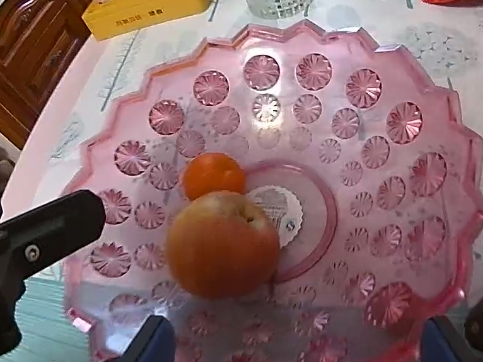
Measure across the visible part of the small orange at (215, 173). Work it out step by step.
True size ≈ 4.4 cm
Endpoints: (181, 179), (242, 170)
Apparent size = √((242 - 181)² + (179 - 170)²) = 62 px
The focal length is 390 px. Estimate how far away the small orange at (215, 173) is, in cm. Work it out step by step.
Depth = focal length × true size / apparent size = 390 × 4.4 / 62 = 27.7 cm
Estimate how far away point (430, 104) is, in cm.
22.9
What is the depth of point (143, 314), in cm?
22.4
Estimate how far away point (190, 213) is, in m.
0.22
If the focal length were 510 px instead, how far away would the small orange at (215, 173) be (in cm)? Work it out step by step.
Depth = focal length × true size / apparent size = 510 × 4.4 / 62 = 36.2 cm
